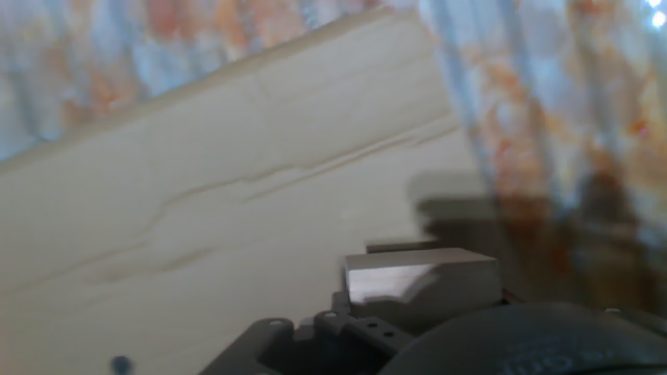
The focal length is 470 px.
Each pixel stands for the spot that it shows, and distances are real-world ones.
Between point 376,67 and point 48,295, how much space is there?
0.992ft

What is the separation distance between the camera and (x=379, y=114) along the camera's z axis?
333 millimetres

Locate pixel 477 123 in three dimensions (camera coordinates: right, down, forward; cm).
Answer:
(9.9, -4.8, 33.8)

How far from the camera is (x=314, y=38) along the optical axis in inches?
13.11

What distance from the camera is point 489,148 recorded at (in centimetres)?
33.9

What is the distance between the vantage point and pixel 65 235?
35.8cm

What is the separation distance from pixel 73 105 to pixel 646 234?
1.411 feet

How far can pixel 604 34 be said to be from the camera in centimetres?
32.7

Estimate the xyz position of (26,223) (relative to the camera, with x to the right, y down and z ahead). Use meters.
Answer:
(-0.238, 0.026, 0.359)

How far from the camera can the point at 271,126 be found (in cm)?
34.0

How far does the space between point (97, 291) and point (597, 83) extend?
0.396m

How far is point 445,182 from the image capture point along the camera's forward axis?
336 millimetres

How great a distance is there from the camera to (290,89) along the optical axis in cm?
33.6

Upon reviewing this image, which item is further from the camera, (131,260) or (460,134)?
(131,260)

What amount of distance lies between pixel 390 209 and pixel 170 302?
18.1 centimetres

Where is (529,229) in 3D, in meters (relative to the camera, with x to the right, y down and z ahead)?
(0.137, 0.029, 0.342)

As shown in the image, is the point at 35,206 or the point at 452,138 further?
the point at 35,206

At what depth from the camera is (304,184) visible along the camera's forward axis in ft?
1.126

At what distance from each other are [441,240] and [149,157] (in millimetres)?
222

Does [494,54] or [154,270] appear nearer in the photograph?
[494,54]

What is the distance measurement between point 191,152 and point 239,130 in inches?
1.55
